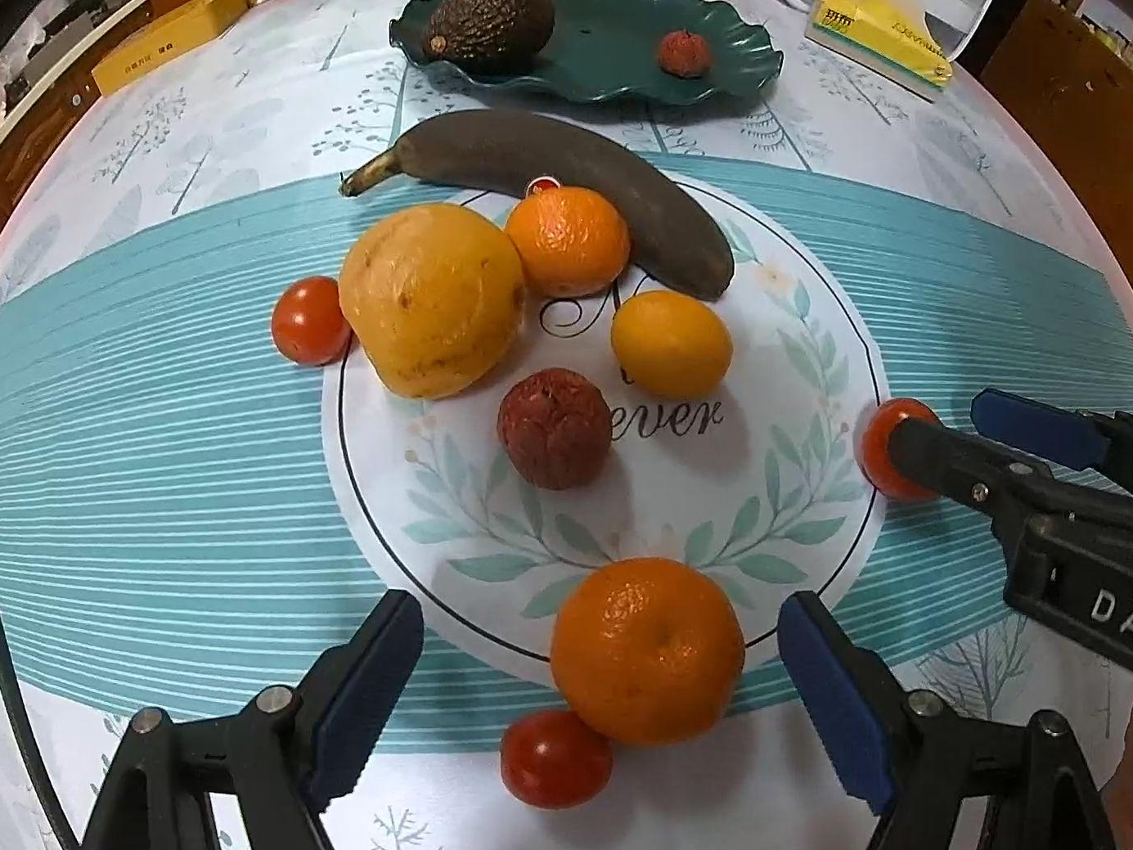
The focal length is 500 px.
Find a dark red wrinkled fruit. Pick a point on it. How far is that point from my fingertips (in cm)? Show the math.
Where the fingertips would meet: at (593, 594), depth ~ 13.1 cm
Dark red wrinkled fruit: at (555, 429), depth ~ 12.4 cm
Ahead = object depth - fingertip depth = 12.4 - 13.1 = -0.7 cm
Right of the fingertips ~ -0.9 cm
Down from the fingertips ~ -4.3 cm
Distance = sqrt(ahead**2 + right**2 + down**2) = sqrt((-0.7)**2 + (-0.9)**2 + (-4.3)**2) = 4.4 cm
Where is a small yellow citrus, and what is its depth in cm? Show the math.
Position in the image: (671, 344)
Opposite edges: (612, 317), (726, 374)
Size in the image = sqrt((726 - 612)**2 + (374 - 317)**2) = 127 px
True size ~ 3.7 cm
Distance = focal length * true size / size in the image = 500 * 3.7 / 127 = 14.6 cm
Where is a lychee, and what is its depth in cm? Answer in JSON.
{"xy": [685, 54], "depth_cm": 20.9}
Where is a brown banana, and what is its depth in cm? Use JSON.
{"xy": [543, 151], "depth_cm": 15.6}
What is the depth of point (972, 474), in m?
0.10
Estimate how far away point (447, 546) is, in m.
0.14
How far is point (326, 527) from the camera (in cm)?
13.4
